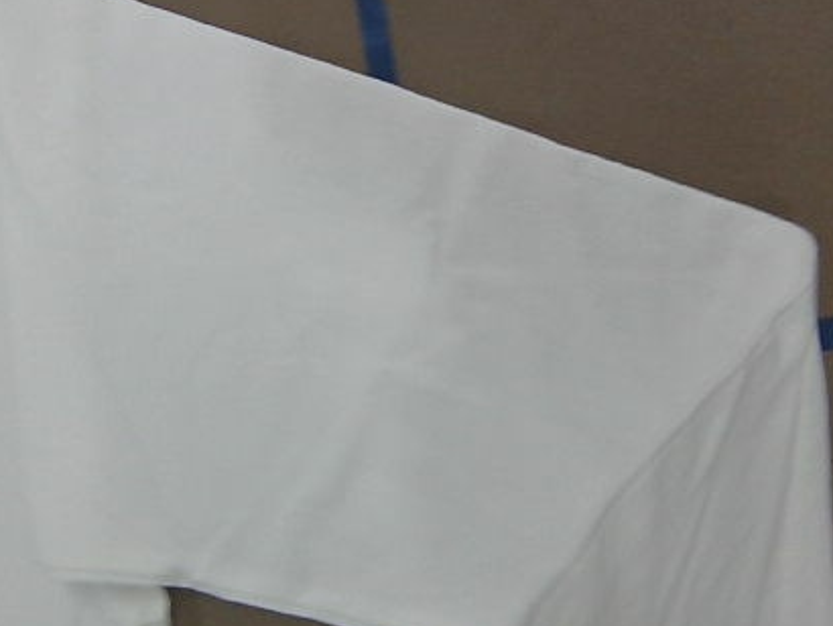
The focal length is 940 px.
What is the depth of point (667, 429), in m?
0.29
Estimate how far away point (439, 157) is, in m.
0.31
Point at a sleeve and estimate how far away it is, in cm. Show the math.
Position in the image: (385, 364)
Edges: (6, 243), (830, 550)
Size in pixels = sqrt((830 - 6)^2 + (550 - 243)^2) = 879 px
Actual size: about 30.1 cm
Depth = focal length * actual size / size in pixels = 940 * 30.1 / 879 = 32.2 cm
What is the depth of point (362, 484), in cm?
32.4
